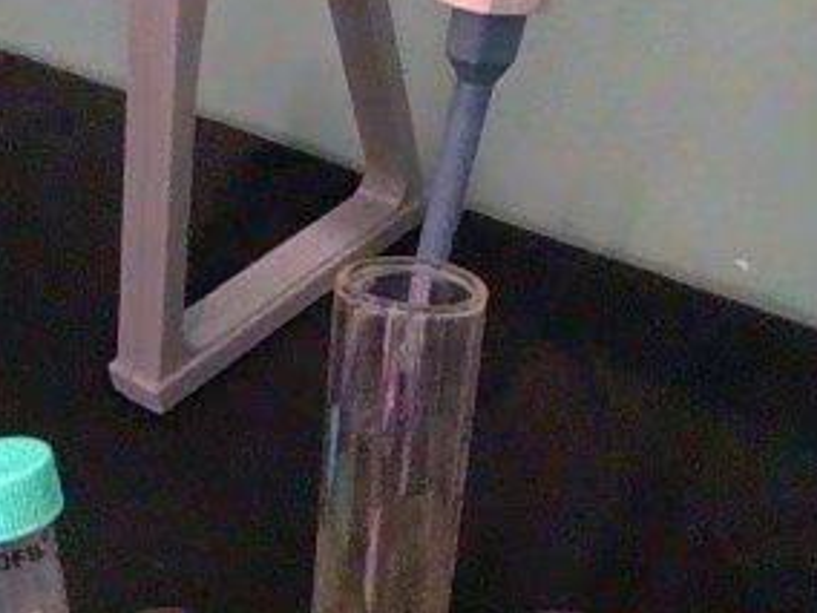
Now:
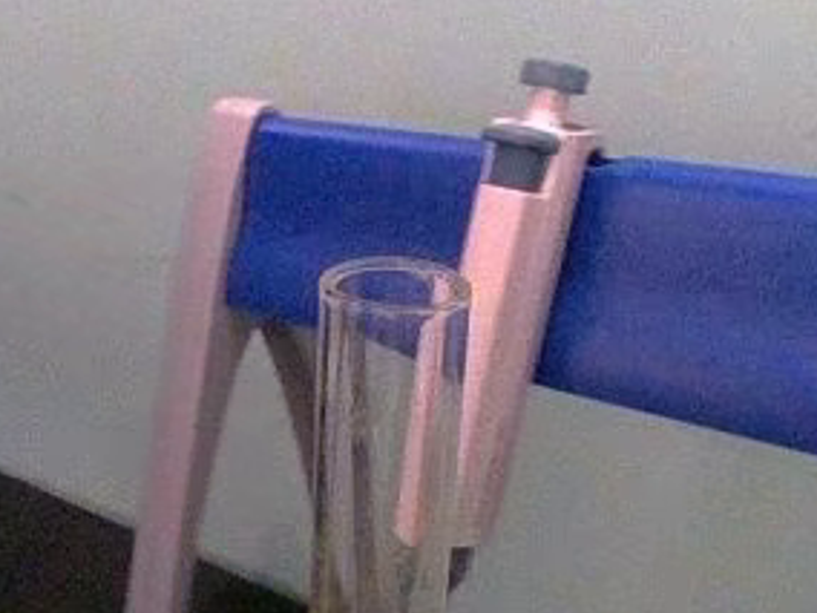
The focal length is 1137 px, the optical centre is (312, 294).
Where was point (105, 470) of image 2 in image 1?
[115, 35]
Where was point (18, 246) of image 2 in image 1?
out of view
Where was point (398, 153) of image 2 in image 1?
out of view
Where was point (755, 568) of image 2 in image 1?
out of view
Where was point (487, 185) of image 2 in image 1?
out of view
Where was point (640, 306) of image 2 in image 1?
out of view
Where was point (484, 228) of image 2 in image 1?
out of view
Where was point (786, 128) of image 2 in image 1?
out of view
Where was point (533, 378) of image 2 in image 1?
out of view
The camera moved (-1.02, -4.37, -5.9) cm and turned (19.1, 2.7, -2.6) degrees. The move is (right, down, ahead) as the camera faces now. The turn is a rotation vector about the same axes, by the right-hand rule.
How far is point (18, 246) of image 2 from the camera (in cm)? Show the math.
In image 1: out of view, so can't triangulate
Estimated depth ≈ 67.7 cm
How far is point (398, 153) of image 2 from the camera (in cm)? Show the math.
In image 1: out of view, so can't triangulate
Estimated depth ≈ 35.9 cm
